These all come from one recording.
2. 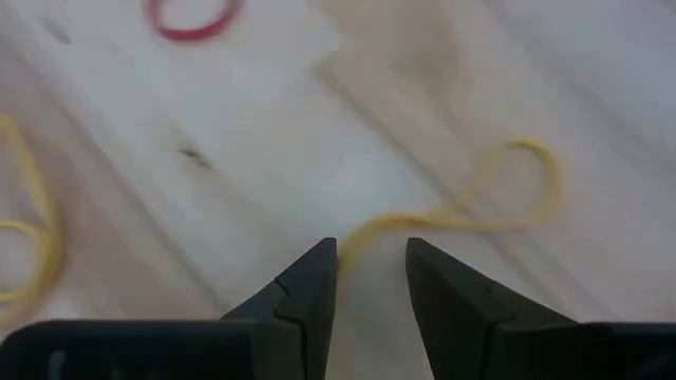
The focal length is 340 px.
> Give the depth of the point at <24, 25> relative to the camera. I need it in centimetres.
The depth of the point at <24, 25> is 12.8 cm.
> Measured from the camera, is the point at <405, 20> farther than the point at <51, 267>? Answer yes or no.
yes
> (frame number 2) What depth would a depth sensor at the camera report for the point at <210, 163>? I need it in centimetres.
As far as I can tell, the point at <210, 163> is 11.7 cm from the camera.
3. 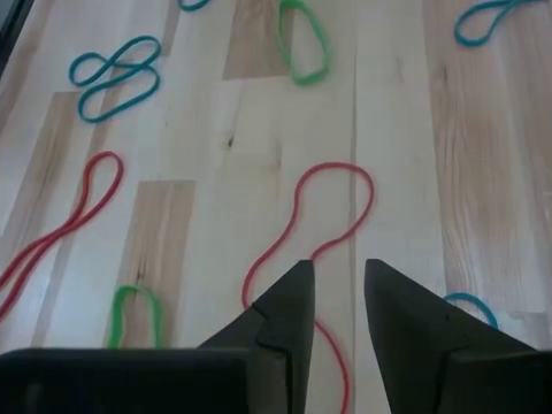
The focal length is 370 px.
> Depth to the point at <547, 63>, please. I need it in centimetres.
Relative to the camera, the point at <547, 63> sits at a depth of 20.6 cm.
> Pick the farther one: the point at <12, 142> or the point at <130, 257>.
Between the point at <130, 257> and the point at <12, 142>, the one that lies farther from the camera is the point at <12, 142>.
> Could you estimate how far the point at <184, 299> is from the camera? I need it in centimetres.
From the lens, the point at <184, 299> is about 20.3 cm away.
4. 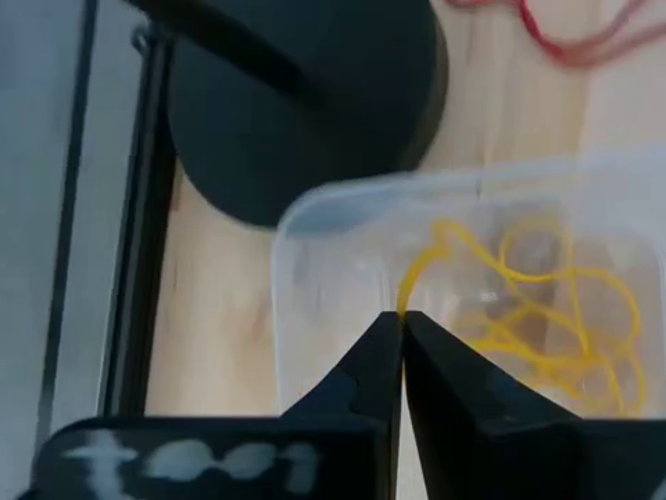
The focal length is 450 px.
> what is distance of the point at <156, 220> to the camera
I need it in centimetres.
The camera depth at the point at <156, 220> is 28.6 cm.
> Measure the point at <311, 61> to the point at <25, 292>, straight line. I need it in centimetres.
The distance from the point at <311, 61> to the point at <25, 292> is 203.6 cm.
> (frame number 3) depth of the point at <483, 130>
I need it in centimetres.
Seen from the camera, the point at <483, 130> lies at a depth of 20.0 cm.
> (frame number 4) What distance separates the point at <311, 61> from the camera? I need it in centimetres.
Seen from the camera, the point at <311, 61> lies at a depth of 21.5 cm.
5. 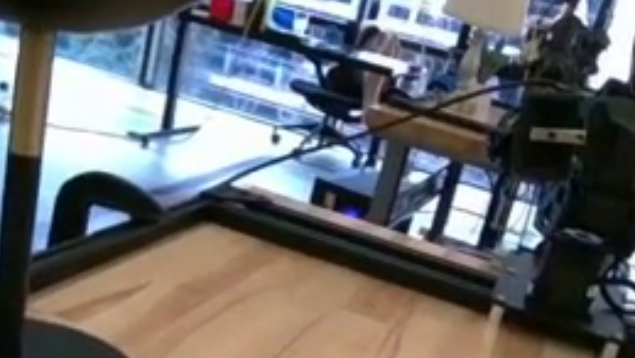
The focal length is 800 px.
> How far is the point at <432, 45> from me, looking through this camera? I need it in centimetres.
The image puts the point at <432, 45> at a depth of 312.0 cm.
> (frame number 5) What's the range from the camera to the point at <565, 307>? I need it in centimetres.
The camera depth at the point at <565, 307> is 72.4 cm.
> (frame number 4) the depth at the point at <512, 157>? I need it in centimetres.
The distance from the camera to the point at <512, 157> is 19.4 cm.
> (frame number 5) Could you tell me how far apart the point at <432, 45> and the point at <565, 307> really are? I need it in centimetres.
From the point at <432, 45> to the point at <565, 307> it is 248.5 cm.
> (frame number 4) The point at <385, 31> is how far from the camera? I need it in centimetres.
From the lens, the point at <385, 31> is about 19.9 cm away.
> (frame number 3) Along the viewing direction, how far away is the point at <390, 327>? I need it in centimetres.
The point at <390, 327> sits 8.2 cm from the camera.
